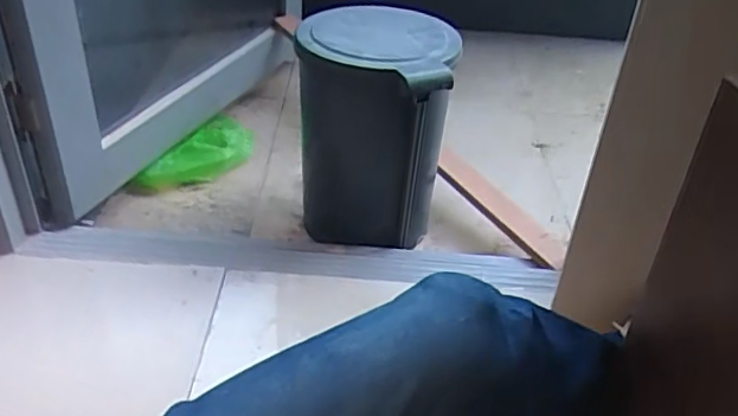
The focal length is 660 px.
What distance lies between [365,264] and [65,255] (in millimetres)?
472

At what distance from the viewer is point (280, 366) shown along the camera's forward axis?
422 millimetres

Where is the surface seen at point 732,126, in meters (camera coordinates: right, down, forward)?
(0.261, -0.059, 0.479)

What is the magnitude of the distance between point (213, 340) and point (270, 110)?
75.2 centimetres

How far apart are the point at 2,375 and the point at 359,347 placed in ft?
2.25

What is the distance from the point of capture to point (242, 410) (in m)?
0.40

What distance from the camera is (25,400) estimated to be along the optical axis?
33.74 inches

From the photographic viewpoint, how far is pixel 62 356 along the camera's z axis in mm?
914

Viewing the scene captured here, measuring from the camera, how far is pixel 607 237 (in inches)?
33.12

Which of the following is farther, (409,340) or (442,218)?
(442,218)

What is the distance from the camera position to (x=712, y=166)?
511mm

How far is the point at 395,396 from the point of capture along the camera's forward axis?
395 mm

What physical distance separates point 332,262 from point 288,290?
3.51 inches

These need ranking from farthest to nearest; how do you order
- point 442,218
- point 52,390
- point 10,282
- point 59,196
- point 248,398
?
point 442,218
point 59,196
point 10,282
point 52,390
point 248,398

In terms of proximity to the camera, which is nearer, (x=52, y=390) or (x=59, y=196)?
(x=52, y=390)

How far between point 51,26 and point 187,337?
55.2cm

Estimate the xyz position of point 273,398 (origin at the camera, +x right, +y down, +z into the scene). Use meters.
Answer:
(-0.058, 0.116, 0.399)

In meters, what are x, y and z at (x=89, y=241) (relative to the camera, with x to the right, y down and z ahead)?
(-0.467, 0.055, 1.095)

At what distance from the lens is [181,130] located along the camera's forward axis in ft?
4.55

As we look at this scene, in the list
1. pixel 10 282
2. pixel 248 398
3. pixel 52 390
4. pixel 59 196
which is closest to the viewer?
pixel 248 398

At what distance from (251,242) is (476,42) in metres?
1.21

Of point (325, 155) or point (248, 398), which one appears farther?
point (325, 155)

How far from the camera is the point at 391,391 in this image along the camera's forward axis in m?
0.40
